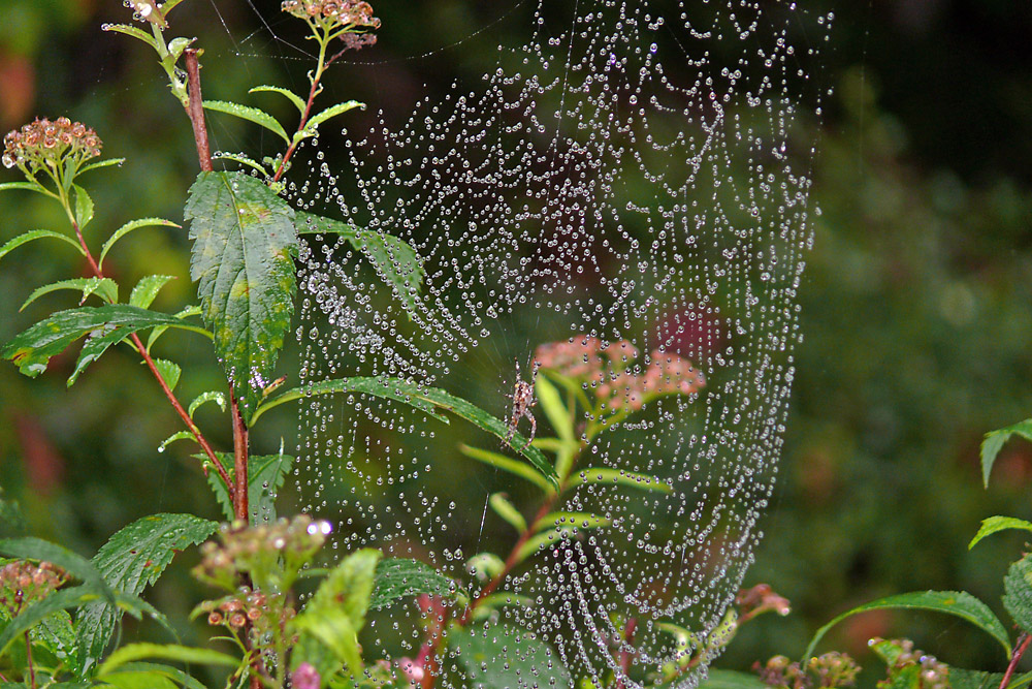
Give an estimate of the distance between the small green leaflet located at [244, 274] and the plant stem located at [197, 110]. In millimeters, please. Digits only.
45
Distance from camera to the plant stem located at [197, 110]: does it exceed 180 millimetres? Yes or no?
Yes.
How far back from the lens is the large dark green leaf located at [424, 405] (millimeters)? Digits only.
333
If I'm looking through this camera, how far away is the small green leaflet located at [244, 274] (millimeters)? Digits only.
306
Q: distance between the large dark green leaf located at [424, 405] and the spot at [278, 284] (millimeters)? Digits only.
52
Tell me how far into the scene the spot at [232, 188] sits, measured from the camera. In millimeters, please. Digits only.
315
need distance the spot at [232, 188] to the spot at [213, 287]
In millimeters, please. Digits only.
26
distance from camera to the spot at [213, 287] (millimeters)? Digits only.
306
